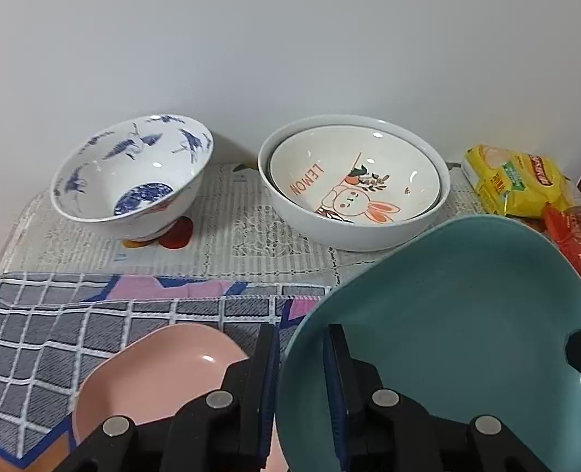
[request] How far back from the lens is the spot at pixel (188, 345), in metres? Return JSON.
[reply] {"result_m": 0.241}
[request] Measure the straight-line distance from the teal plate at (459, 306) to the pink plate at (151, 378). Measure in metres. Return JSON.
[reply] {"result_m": 0.219}
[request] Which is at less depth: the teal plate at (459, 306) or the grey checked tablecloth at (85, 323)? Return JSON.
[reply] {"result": "teal plate"}
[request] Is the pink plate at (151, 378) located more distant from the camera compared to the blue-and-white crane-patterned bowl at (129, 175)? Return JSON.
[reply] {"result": false}
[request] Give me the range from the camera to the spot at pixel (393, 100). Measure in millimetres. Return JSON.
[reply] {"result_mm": 397}
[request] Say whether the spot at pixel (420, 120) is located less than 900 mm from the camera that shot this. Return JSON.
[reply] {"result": true}
